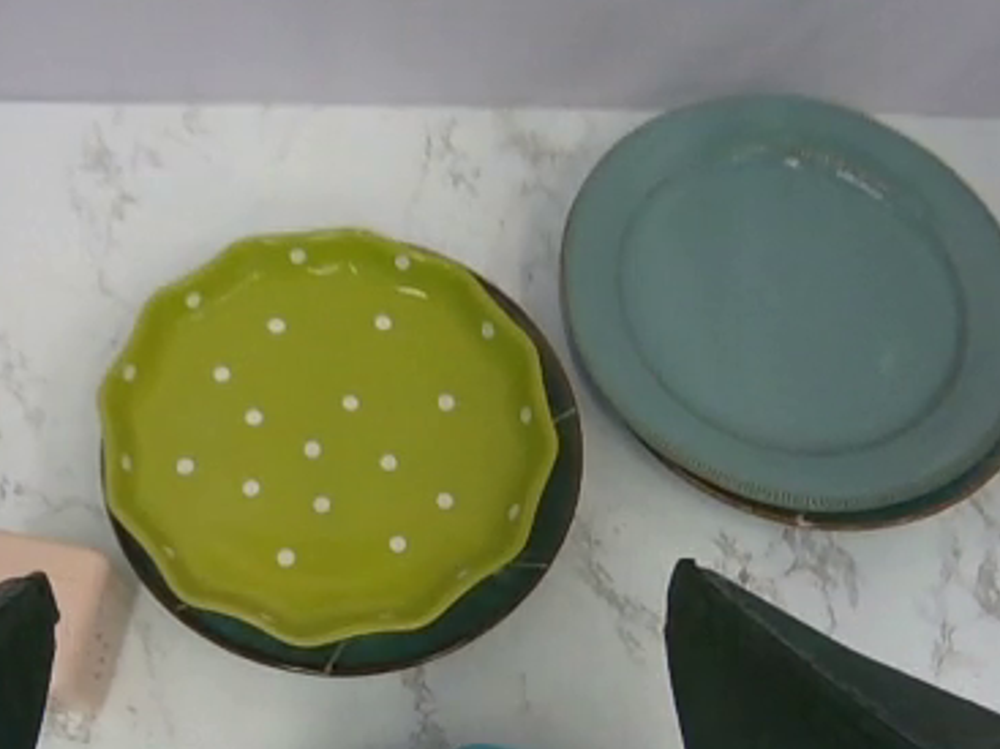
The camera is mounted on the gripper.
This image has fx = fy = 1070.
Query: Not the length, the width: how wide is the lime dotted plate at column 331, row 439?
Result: 18.8 cm or so.
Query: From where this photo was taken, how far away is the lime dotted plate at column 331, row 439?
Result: 47.5 cm or so.
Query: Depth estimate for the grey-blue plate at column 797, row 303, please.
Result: It's about 50.9 cm away.
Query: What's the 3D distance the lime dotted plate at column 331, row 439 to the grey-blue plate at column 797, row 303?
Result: Straight line: 23.3 cm.
